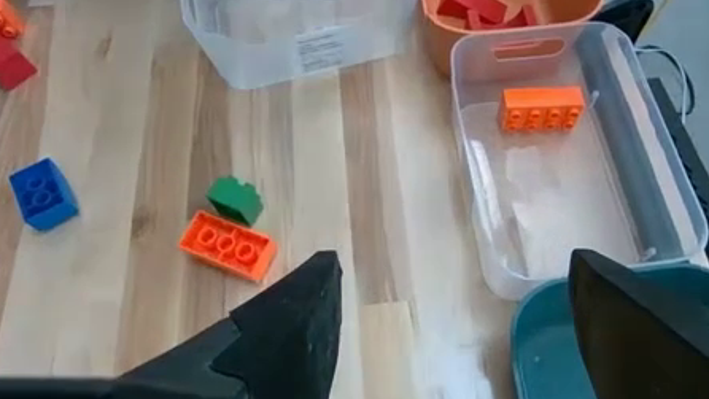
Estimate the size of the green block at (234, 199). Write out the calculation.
Actual span ≈ 4.1 cm
Endpoints: (210, 190), (261, 210)
Span in the image = √((261 − 210)² + (210 − 190)²) = 55 px
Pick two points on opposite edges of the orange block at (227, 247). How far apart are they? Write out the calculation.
Actual span ≈ 3.3 cm
Endpoints: (220, 266), (237, 225)
Span in the image = √((237 − 220)² + (266 − 225)²) = 44 px
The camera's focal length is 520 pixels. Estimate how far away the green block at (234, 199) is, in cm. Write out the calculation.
Depth = focal length × actual span / span in the image = 520 × 4.1 / 55 = 38.8 cm
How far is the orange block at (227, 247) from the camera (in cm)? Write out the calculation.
Depth = focal length × actual span / span in the image = 520 × 3.3 / 44 = 39.0 cm
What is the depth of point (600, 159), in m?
0.441
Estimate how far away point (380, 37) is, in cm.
46.8
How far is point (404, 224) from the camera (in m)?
0.414
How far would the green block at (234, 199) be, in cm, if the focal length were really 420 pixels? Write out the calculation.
Depth = focal length × actual span / span in the image = 420 × 4.1 / 55 = 31.3 cm
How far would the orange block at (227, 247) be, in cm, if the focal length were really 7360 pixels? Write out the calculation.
Depth = focal length × actual span / span in the image = 7360 × 3.3 / 44 = 552.0 cm
